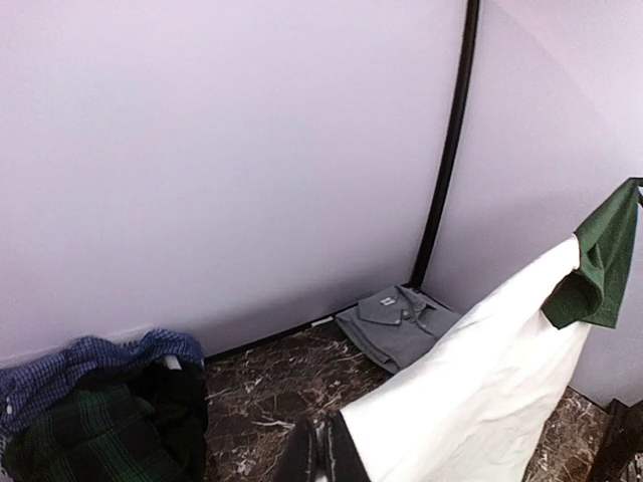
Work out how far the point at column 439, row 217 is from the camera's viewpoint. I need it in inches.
Its depth is about 39.1 in.
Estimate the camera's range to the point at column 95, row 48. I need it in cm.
About 34.7 cm.
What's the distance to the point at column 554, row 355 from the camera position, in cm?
28.2 cm or so.
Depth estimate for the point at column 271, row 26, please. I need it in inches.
Close to 19.0 in.
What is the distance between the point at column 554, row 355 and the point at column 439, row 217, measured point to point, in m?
It's about 0.749 m.
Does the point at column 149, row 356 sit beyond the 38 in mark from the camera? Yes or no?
no
